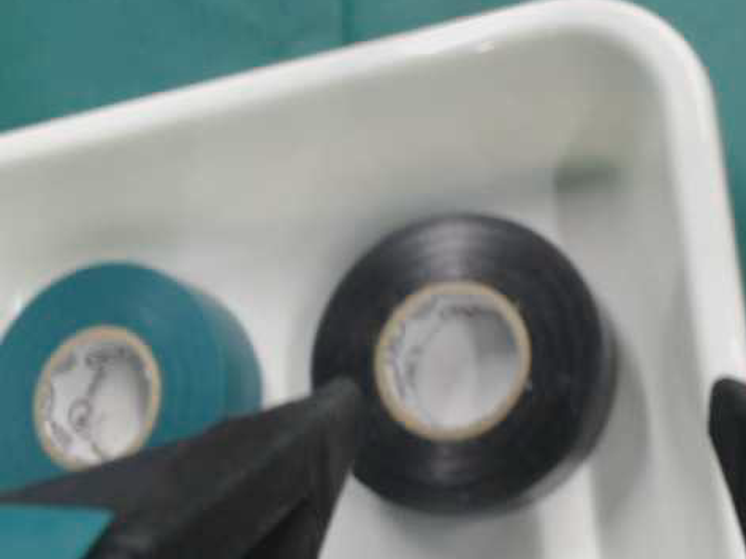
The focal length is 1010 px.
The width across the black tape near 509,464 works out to 5.4 centimetres.
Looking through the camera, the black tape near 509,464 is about 21.1 centimetres away.
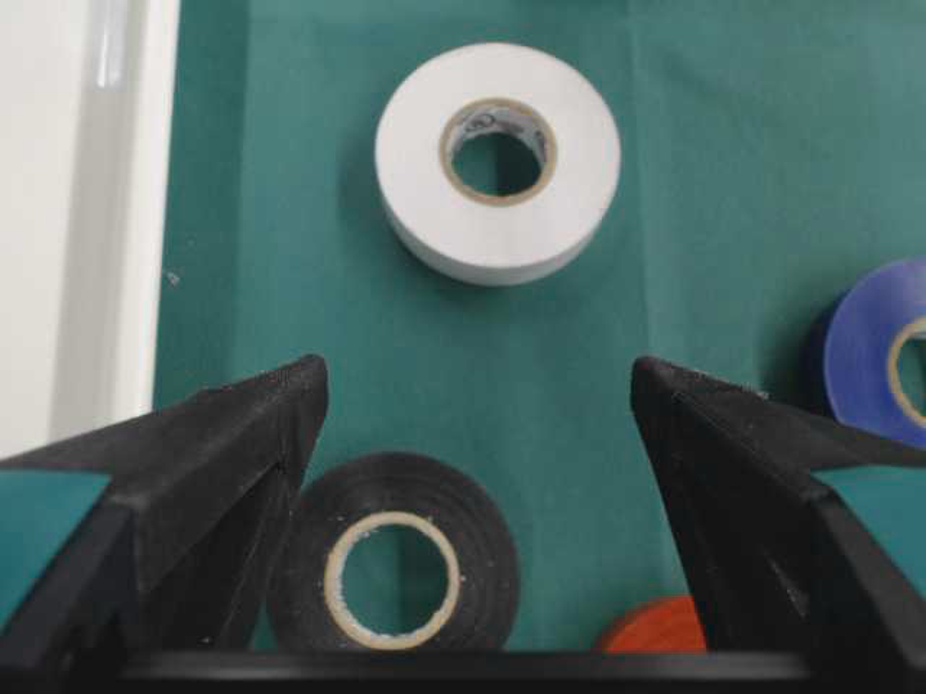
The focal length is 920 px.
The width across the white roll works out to 7.4 centimetres.
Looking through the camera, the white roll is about 27.7 centimetres away.
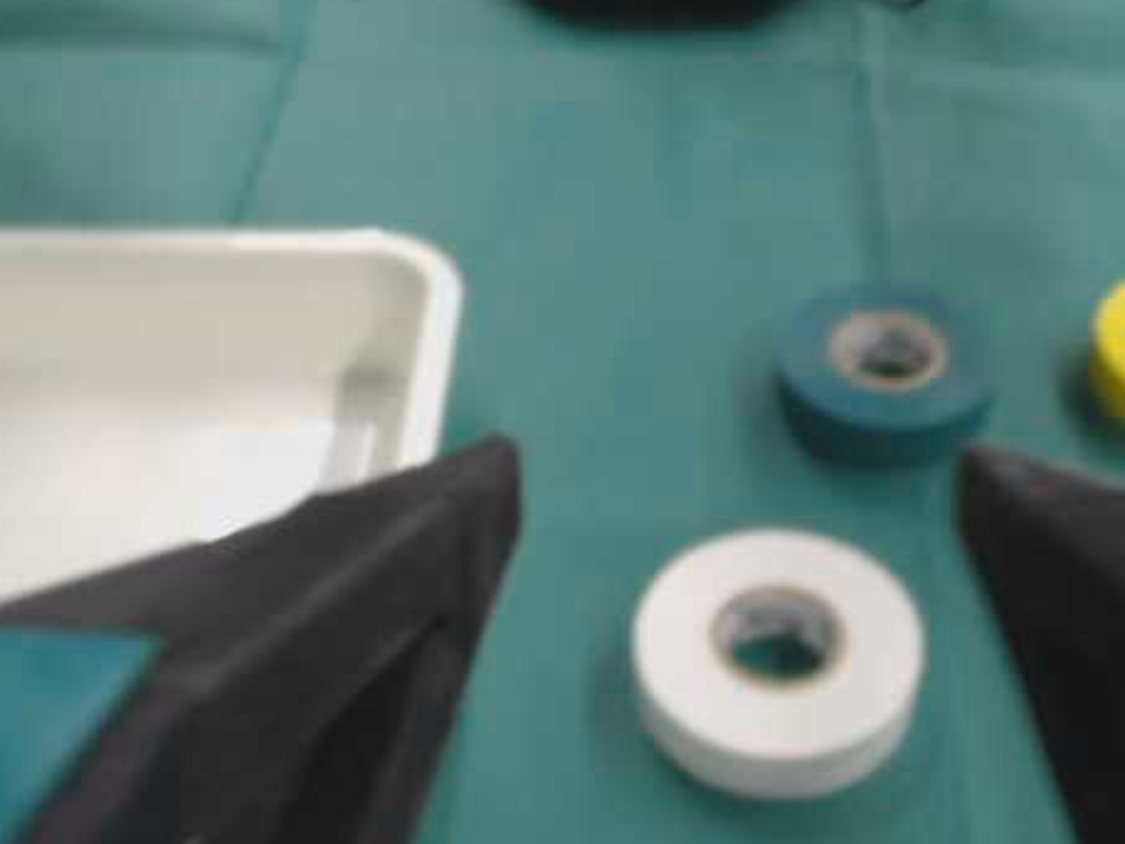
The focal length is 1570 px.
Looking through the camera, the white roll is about 39.3 centimetres away.
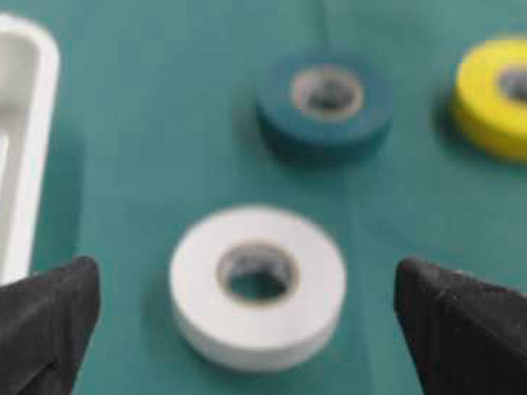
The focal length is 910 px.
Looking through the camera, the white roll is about 37.8 centimetres away.
